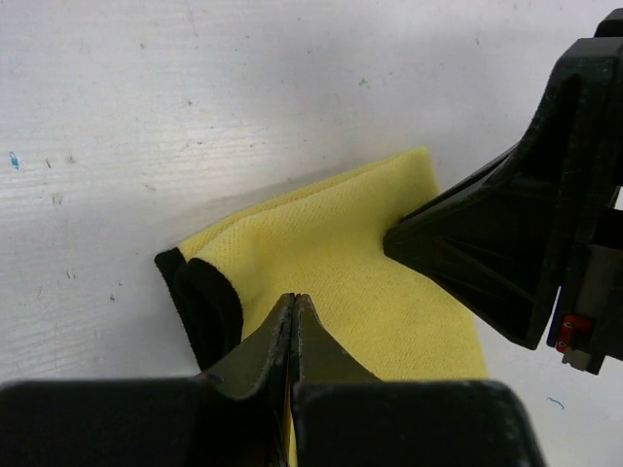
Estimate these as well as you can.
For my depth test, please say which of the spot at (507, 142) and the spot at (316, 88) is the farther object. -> The spot at (507, 142)
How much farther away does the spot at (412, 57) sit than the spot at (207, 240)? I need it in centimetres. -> 4.1cm
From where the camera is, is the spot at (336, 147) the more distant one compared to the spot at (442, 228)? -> Yes
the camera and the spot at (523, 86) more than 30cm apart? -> No
